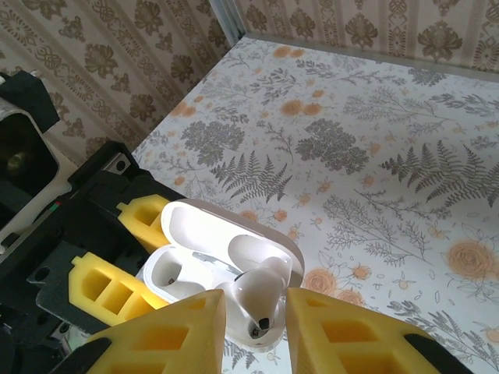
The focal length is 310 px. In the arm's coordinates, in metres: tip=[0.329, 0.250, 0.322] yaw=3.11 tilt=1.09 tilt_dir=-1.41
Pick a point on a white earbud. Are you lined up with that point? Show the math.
White earbud: at (261, 299)
Where the gripper would land if lowered vertically: (258, 304)
Gap right in the picture ≈ 0.001 m
Gap up in the picture ≈ 0.002 m
Picture right, in the arm's axes = (cos(yaw), sin(yaw)) = (cos(3.11), sin(3.11)) = (-1.000, 0.032)
Picture up, in the arm's axes = (-sin(yaw), cos(yaw)) = (-0.032, -1.000)
Move = gap right × picture right + gap up × picture up = 0.001 × (-1.000, 0.032) + 0.002 × (-0.032, -1.000) = (-0.001, -0.002) m
New position = tip + move = (0.329, 0.250) + (-0.001, -0.002) = (0.328, 0.248) m
Length of the move = √((-0.001)² + (-0.002)²) = 0.002 m
Lined up (within 0.02 m)? 0.002 < 0.02, so yes
